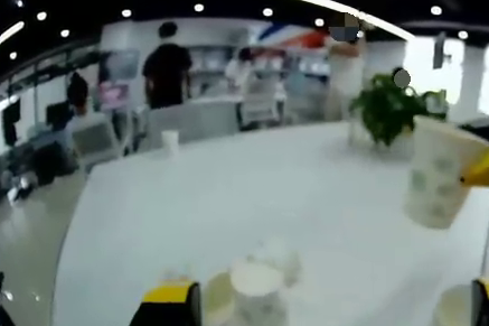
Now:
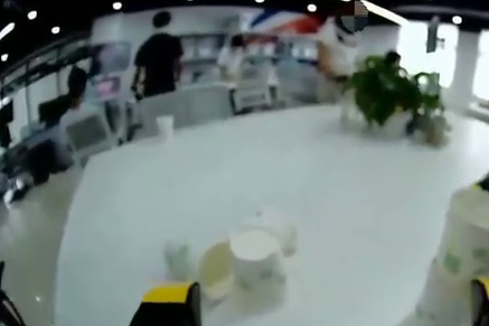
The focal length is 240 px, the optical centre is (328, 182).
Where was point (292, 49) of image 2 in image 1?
[299, 64]
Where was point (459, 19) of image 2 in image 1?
[465, 34]
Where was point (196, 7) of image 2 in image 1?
[204, 18]
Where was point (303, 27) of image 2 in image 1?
[311, 42]
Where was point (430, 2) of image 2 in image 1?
[436, 17]
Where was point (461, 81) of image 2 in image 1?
[468, 98]
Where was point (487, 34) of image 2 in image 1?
out of view
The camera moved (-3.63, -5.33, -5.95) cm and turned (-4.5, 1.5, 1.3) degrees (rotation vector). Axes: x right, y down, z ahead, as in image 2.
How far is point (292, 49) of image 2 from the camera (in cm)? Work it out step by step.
Match in image 1: (299, 64)
Lens distortion: too large to triangulate
Estimated depth: about 594.6 cm
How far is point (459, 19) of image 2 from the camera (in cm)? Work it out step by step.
Match in image 1: (465, 34)
Lens distortion: too large to triangulate
Estimated depth: about 420.3 cm
